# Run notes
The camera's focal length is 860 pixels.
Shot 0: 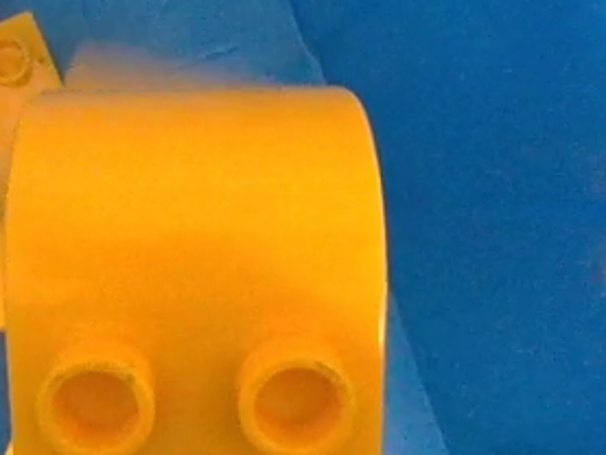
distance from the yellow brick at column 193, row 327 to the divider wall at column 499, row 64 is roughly 5.6 cm
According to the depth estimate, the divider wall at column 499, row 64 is 10.6 cm from the camera.
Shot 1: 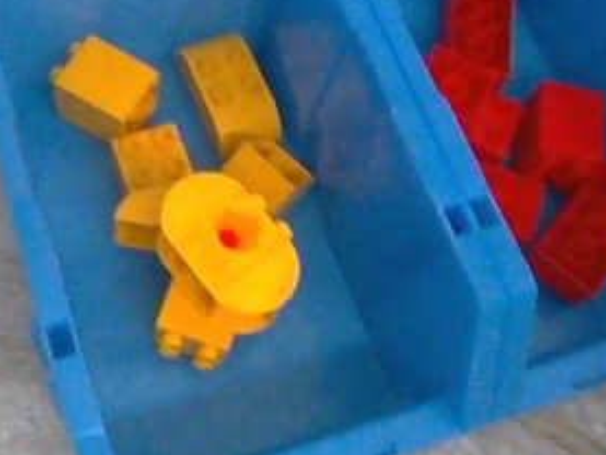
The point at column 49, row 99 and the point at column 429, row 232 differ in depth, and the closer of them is the point at column 429, row 232.
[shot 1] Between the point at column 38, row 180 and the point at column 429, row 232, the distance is 18.8 cm.
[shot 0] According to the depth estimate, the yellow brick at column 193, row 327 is 6.8 cm from the camera.
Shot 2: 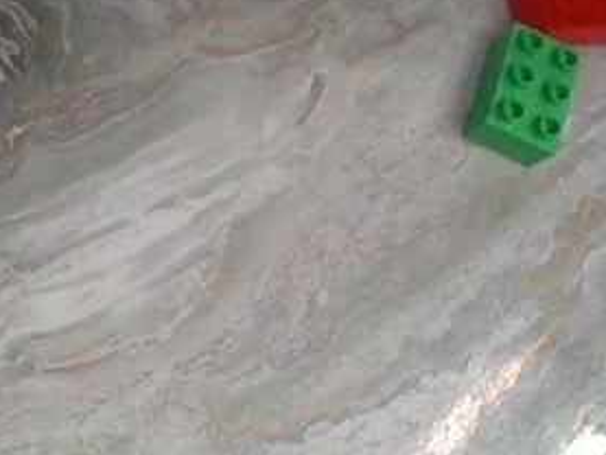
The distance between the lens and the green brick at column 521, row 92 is 35.3 cm.
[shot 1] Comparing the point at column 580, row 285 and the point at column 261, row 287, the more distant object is the point at column 580, row 285.
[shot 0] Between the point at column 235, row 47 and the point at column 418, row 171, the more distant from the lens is the point at column 235, row 47.
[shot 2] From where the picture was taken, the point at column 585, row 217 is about 37.3 cm away.
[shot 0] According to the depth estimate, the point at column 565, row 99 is 9.5 cm from the camera.
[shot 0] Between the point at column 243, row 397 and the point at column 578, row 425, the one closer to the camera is the point at column 243, row 397.
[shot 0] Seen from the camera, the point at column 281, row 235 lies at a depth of 6.9 cm.
